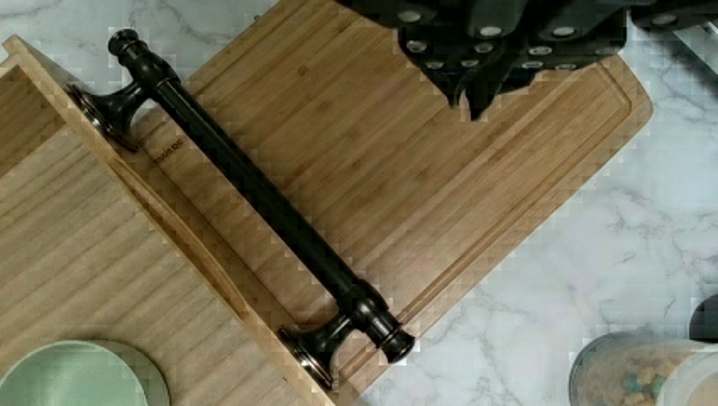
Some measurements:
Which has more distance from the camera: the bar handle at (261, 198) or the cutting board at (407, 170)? the cutting board
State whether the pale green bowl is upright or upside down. Upright.
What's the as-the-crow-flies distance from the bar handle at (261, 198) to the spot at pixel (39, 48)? 266 millimetres
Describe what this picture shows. A wooden drawer or box with a dark metal bar handle sits over a wooden cutting board on a marbled white surface, with a pale green bowl at the lower left and a black gripper at the top.
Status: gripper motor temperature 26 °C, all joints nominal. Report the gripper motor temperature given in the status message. The gripper motor temperature is 26 °C.
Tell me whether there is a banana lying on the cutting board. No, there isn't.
